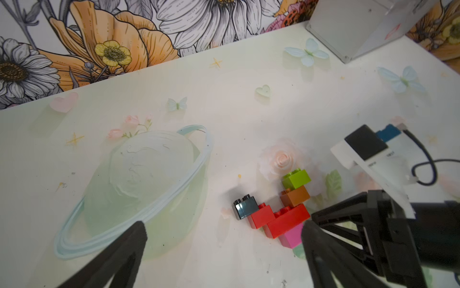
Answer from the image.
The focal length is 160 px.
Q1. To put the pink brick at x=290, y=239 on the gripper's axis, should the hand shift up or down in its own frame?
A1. Down.

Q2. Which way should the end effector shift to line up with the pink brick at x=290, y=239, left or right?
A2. Right.

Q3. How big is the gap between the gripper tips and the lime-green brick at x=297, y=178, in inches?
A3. 7.9 inches.

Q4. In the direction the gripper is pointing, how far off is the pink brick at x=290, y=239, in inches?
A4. 3.1 inches.

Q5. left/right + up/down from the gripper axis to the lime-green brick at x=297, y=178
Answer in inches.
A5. Right 4.6 inches; down 3.2 inches.

